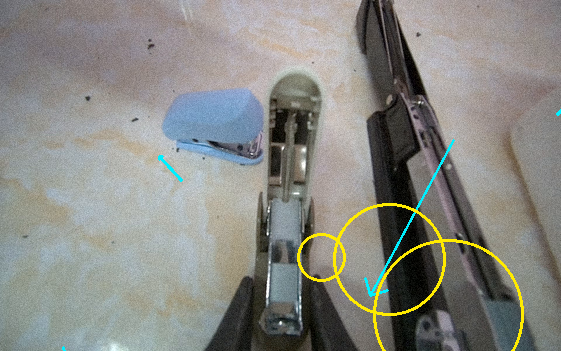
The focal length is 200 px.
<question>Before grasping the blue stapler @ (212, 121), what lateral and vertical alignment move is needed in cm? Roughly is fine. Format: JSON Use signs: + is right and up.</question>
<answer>{"right_cm": -3, "up_cm": 7}</answer>
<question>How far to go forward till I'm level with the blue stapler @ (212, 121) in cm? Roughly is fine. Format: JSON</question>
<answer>{"result_cm": 4}</answer>
